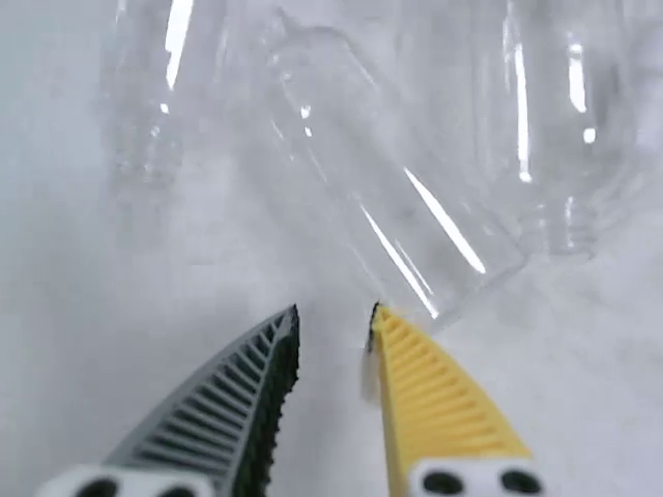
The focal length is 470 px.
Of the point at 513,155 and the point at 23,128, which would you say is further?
the point at 23,128

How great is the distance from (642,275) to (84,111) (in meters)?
0.221

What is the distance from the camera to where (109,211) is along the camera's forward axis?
0.606ft

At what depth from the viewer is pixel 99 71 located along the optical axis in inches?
8.01

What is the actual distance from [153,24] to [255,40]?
48 millimetres

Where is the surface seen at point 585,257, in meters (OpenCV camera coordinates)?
(0.084, 0.002, 0.155)

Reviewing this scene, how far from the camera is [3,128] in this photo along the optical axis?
8.00 inches

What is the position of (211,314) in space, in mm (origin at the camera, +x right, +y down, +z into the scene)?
(-43, 23, 168)

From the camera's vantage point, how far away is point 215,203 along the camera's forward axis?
0.180 m

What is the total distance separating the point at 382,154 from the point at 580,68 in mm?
79

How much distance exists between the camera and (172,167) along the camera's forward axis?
186mm

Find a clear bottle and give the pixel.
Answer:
[395,196]

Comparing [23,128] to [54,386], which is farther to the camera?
[23,128]

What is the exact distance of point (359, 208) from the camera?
171 mm

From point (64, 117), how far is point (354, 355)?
6.24 inches

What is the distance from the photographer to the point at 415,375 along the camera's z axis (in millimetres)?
105

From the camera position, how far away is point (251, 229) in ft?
0.573
